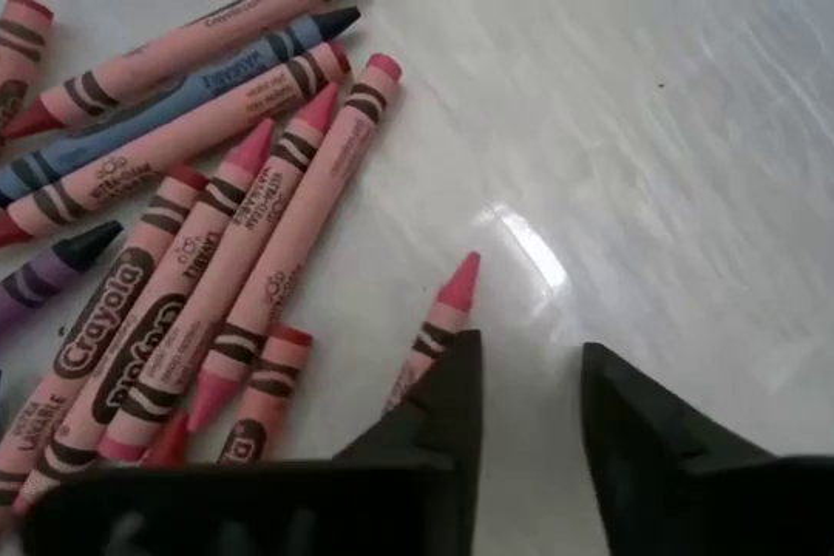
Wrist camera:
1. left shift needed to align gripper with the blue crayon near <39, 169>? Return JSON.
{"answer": true}
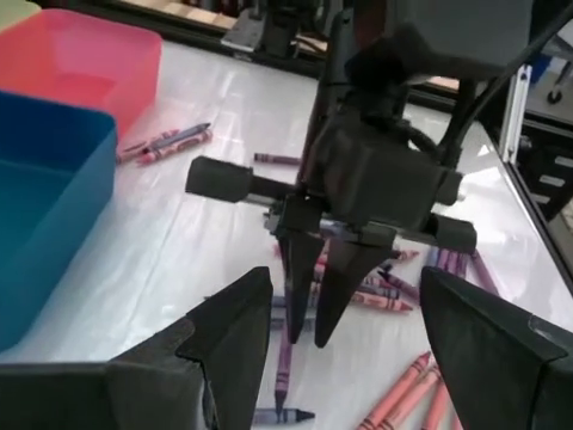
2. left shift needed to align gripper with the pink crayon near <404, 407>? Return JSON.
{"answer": false}
